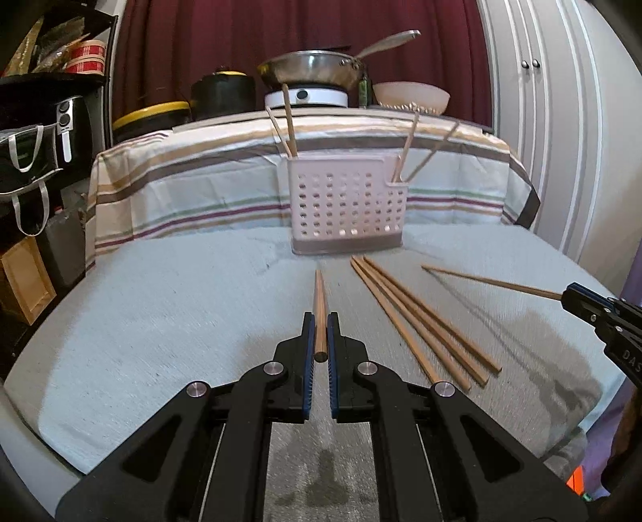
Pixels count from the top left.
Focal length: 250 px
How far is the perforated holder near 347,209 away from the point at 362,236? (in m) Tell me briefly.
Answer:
The estimated distance from the point at 362,236 to the perforated holder near 347,209 is 0.051m.
